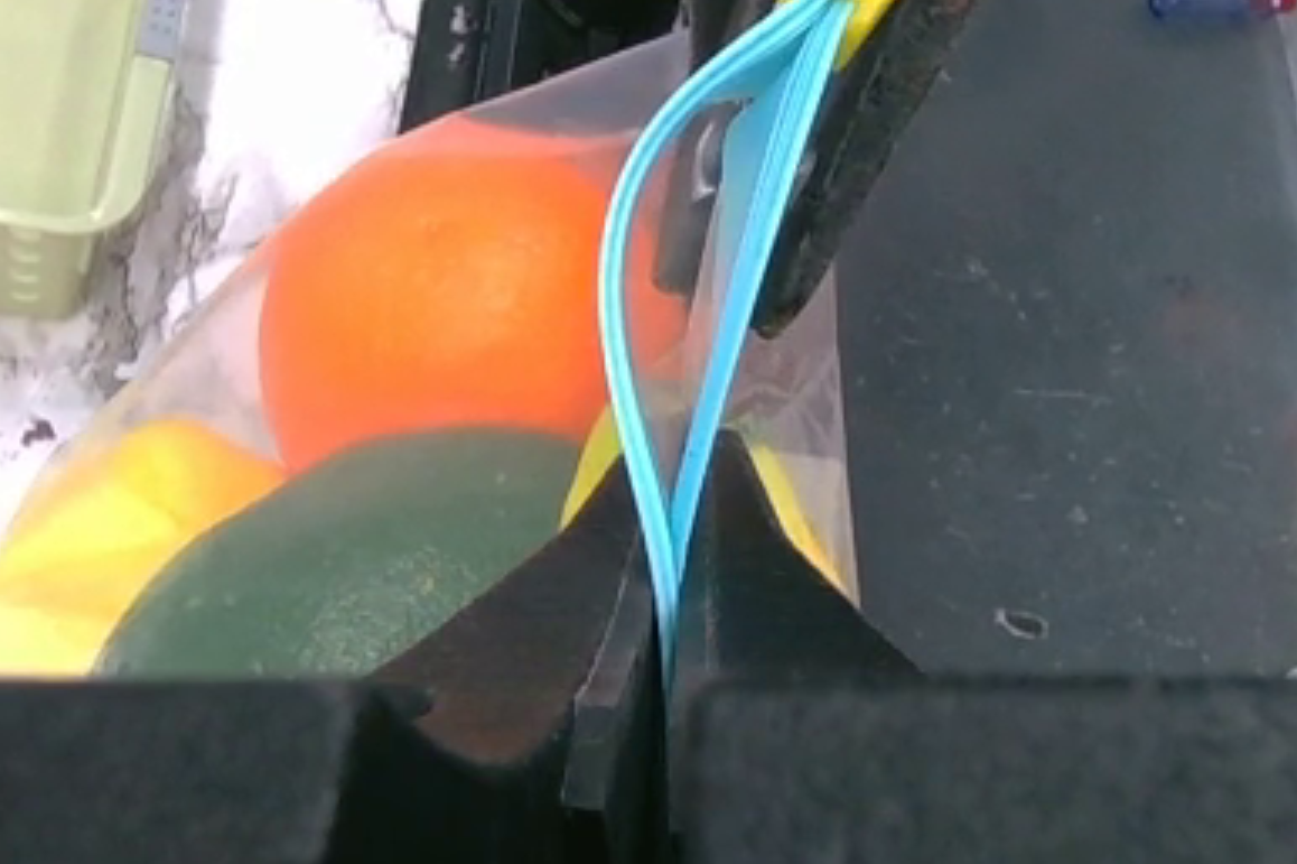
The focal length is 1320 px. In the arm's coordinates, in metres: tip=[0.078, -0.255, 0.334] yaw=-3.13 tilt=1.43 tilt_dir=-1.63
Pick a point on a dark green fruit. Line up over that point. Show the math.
Dark green fruit: at (317, 583)
Going straight down, the gripper lands at: (267, 838)
Error right in the image: about -0.032 m (measured in the arm's xy plane; from this camera angle, the point appears right of the landing spot)
Error up in the image: about -0.006 m (measured in the arm's xy plane; from this camera angle, the point appears above the landing spot)
Image right, in the arm's axes = (cos(yaw), sin(yaw)) = (cos(-3.13), sin(-3.13)) = (-1.000, -0.012)
Image up, in the arm's axes = (-sin(yaw), cos(yaw)) = (0.012, -1.000)
Move = error right * image right + error up * image up = -0.032 * (-1.000, -0.012) + (-0.006) * (0.012, -1.000) = (0.032, 0.006) m
Goal = tip + move = (0.078, -0.255) + (0.032, 0.006) = (0.110, -0.249) m
Length of the move = sqrt(0.032^2 + 0.006^2) = 0.033 m
Lined up already (within 0.02 m)? 0.033 >= 0.02, so no
